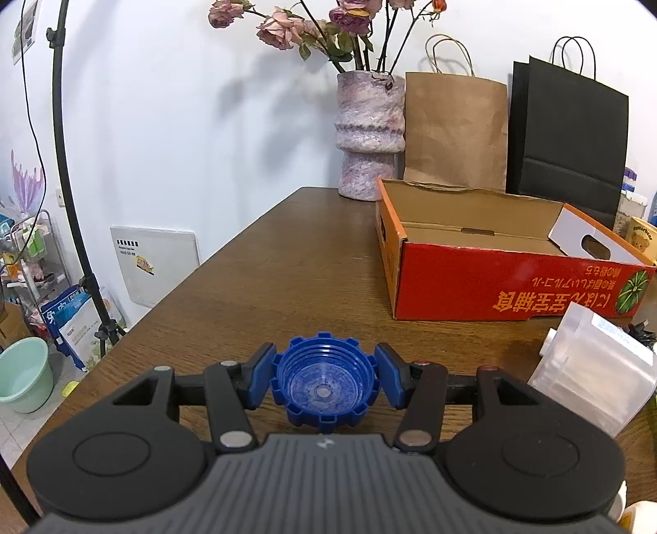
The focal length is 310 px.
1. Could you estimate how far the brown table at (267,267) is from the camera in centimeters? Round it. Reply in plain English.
The distance between the lens and the brown table at (267,267) is 33 centimetres.
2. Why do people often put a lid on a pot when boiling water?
A lid keeps heat in, so the water boils faster.
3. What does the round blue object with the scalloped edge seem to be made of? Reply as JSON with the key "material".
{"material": "plastic"}
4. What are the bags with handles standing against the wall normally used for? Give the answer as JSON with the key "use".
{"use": "carrying shopping or gifts"}
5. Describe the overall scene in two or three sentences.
A table stands against a white wall, holding flowers, two bags, a box and a clear container lying on its side. A dark gripper reaches in from the bottom around a round blue object. To the left, a black stand, a pale green basin and a cluttered rack can be seen on or near the floor.
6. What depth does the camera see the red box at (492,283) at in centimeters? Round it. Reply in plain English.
The camera is separated from the red box at (492,283) by 22 centimetres.
